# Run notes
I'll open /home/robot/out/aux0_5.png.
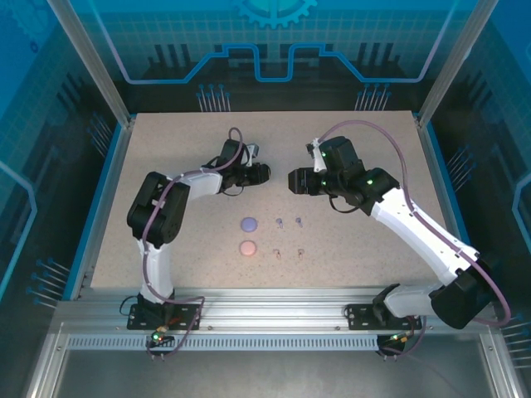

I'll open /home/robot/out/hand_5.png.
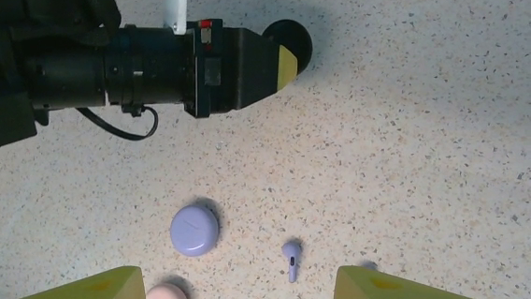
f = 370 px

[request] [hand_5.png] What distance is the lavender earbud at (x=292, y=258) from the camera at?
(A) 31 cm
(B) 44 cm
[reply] A
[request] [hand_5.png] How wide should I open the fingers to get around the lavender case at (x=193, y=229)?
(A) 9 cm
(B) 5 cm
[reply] B
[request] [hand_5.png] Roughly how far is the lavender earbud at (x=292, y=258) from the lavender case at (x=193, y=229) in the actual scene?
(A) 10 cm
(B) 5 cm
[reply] A
